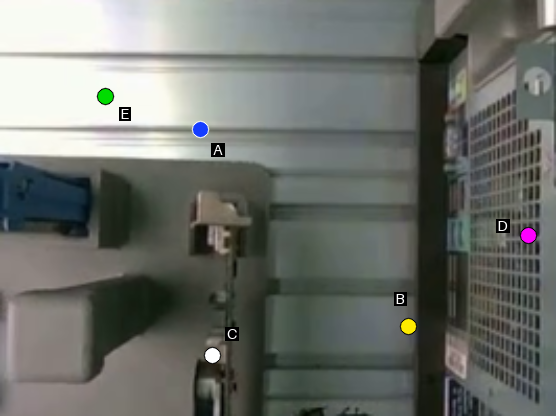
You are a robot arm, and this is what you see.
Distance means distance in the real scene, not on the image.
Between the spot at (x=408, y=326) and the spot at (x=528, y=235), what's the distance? 5.5 inches
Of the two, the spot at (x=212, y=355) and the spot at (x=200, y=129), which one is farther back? The spot at (x=200, y=129)
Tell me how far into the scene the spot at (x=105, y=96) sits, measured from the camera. 14.8 inches
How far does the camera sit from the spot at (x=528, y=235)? 9.4 inches
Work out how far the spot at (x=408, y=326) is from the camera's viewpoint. 14.4 inches
